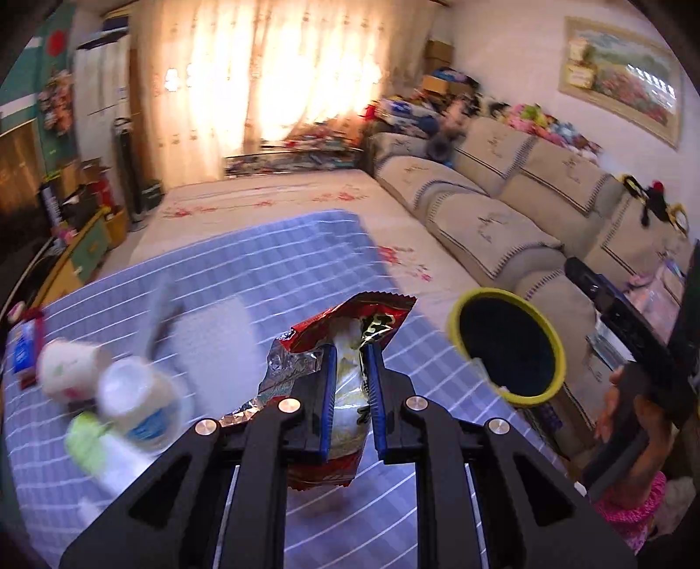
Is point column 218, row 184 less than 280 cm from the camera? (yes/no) Yes.
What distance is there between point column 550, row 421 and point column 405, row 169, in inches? Straight line: 68 in.
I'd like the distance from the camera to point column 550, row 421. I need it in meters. Approximately 0.79 m.
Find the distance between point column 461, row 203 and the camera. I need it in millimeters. About 1311 mm from the camera.
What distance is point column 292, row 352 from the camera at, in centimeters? Somewhere near 11 cm.
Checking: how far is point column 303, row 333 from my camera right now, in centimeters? About 11 cm from the camera.
